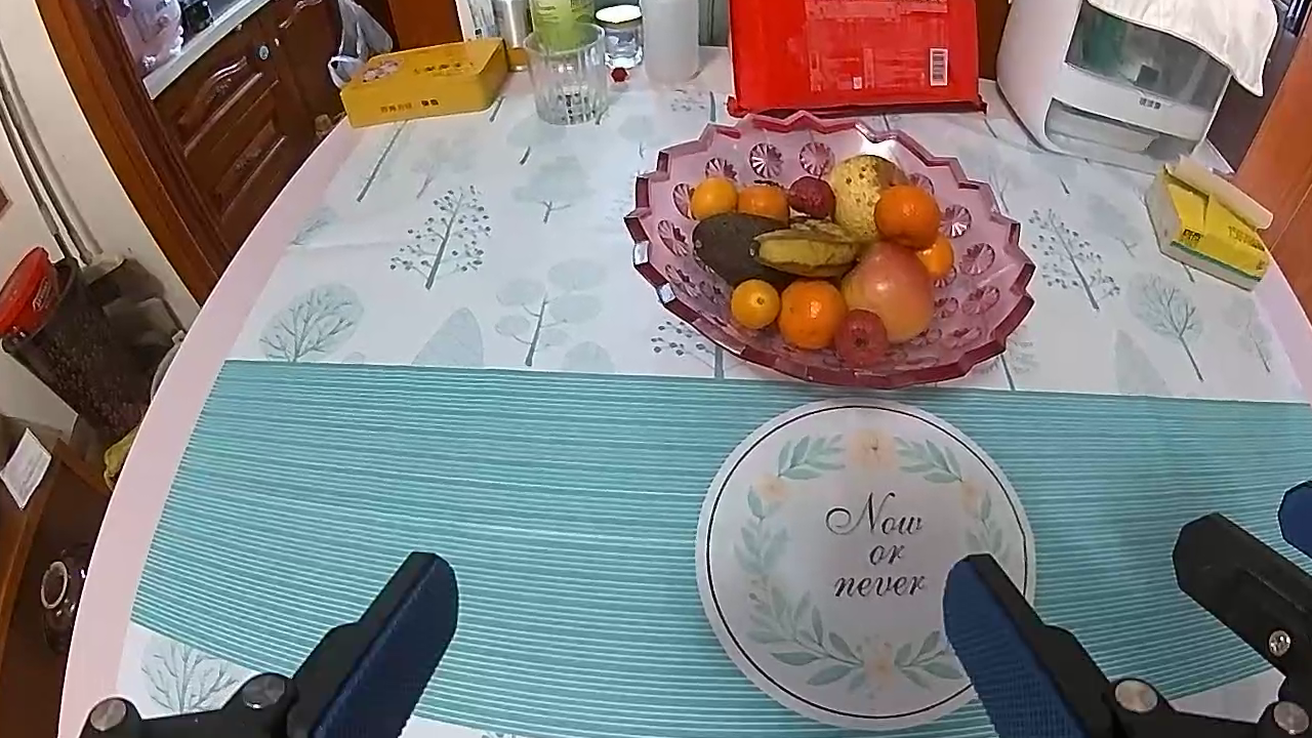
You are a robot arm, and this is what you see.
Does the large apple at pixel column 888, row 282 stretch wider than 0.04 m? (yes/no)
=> Yes.
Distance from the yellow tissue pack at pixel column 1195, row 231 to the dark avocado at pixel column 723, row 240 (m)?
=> 0.49 m.
